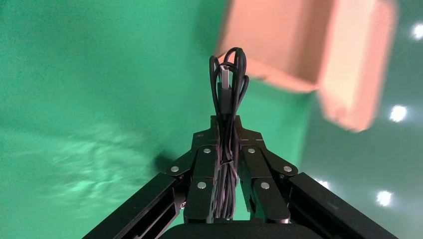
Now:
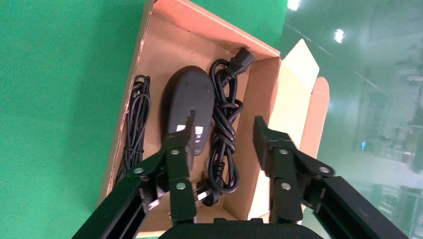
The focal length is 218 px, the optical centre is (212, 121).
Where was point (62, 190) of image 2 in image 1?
[196, 41]
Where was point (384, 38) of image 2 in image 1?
out of view
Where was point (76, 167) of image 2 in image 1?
[204, 29]
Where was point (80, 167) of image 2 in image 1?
[206, 30]
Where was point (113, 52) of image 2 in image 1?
out of view
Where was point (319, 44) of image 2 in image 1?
out of view
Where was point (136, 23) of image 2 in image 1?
out of view
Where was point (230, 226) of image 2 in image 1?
on the gripper
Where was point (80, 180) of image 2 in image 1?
[205, 38]
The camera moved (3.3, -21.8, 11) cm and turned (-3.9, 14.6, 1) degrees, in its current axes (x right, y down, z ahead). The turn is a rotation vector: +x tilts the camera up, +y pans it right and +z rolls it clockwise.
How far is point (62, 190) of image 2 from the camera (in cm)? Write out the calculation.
In image 1: (196, 41)
Lens distortion: small
With the camera's turn undone = (196, 41) rotated by (3.9, -14.6, -1) degrees = (135, 19)
Parallax in y = 19 - 190 = -171 px
Pixels from centre = 19 - 121 = -102 px
Depth = (focal length × move down - pixels from centre × move ahead) / parallax = (218 × (-21.8) - (-102) × 11) / (-171) = (-4752.4 - (-1122)) / (-171) = -3630.4 / (-171) = 21.2 cm
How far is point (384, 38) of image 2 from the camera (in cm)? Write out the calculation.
In image 1: out of view, so can't triangulate
Estimated depth ≈ 60.4 cm
